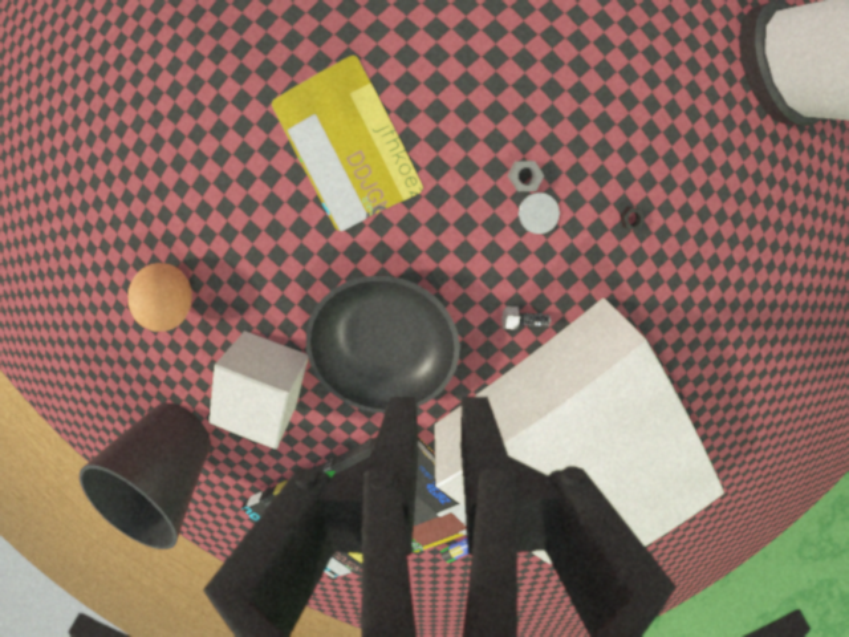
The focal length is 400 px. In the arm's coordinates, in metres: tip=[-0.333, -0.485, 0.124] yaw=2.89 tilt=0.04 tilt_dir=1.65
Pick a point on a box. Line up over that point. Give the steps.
Box: at (597, 424)
Spot straight below the gripper: (433, 273)
Gap right in the image ~ 0.088 m
Gap up in the image ~ -0.067 m
Image right, in the arm's axes = (cos(yaw), sin(yaw)) = (cos(2.89), sin(2.89)) = (-0.969, 0.249)
Image up, in the arm's axes = (-sin(yaw), cos(yaw)) = (-0.249, -0.969)
Move = gap right * image right + gap up * image up = 0.088 * (-0.969, 0.249) + (-0.067) * (-0.249, -0.969) = (-0.069, 0.087) m
Target = tip + move = (-0.333, -0.485) + (-0.069, 0.087) = (-0.402, -0.398) m
Length of the move = sqrt((-0.069)**2 + 0.087**2) = 0.111 m
Lined up before the move (within 0.02 m)? 0.111 >= 0.02, so no
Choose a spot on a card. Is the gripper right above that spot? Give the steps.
Card: at (346, 143)
Spot straight below the gripper: (433, 273)
Gap right in the image ~ -0.044 m
Gap up in the image ~ 0.076 m
Image right, in the arm's axes = (cos(yaw), sin(yaw)) = (cos(2.89), sin(2.89)) = (-0.969, 0.249)
Image up, in the arm's axes = (-sin(yaw), cos(yaw)) = (-0.249, -0.969)
Move = gap right * image right + gap up * image up = -0.044 * (-0.969, 0.249) + 0.076 * (-0.249, -0.969) = (0.024, -0.085) m
Target = tip + move = (-0.333, -0.485) + (0.024, -0.085) = (-0.309, -0.570) m
Length of the move = sqrt(0.024**2 + (-0.085)**2) = 0.088 m
Lined up (within 0.02 m)? 0.088 >= 0.02, so no
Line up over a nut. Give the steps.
Nut: at (535, 175)
Spot straight below the gripper: (433, 273)
Gap right in the image ~ 0.057 m
Gap up in the image ~ 0.057 m
Image right, in the arm's axes = (cos(yaw), sin(yaw)) = (cos(2.89), sin(2.89)) = (-0.969, 0.249)
Image up, in the arm's axes = (-sin(yaw), cos(yaw)) = (-0.249, -0.969)
Move = gap right * image right + gap up * image up = 0.057 * (-0.969, 0.249) + 0.057 * (-0.249, -0.969) = (-0.069, -0.041) m
Target = tip + move = (-0.333, -0.485) + (-0.069, -0.041) = (-0.402, -0.526) m
Length of the move = sqrt((-0.069)**2 + (-0.041)**2) = 0.080 m
Lined up before the move (within 0.02 m)? 0.080 >= 0.02, so no
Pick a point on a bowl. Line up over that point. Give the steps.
Bowl: at (381, 343)
Spot straight below the gripper: (433, 273)
Gap right in the image ~ -0.032 m
Gap up in the image ~ -0.042 m
Image right, in the arm's axes = (cos(yaw), sin(yaw)) = (cos(2.89), sin(2.89)) = (-0.969, 0.249)
Image up, in the arm's axes = (-sin(yaw), cos(yaw)) = (-0.249, -0.969)
Move = gap right * image right + gap up * image up = -0.032 * (-0.969, 0.249) + (-0.042) * (-0.249, -0.969) = (0.041, 0.033) m
Target = tip + move = (-0.333, -0.485) + (0.041, 0.033) = (-0.292, -0.452) m
Length of the move = sqrt(0.041**2 + 0.033**2) = 0.053 m
Lined up before the move (within 0.02 m)? 0.053 >= 0.02, so no
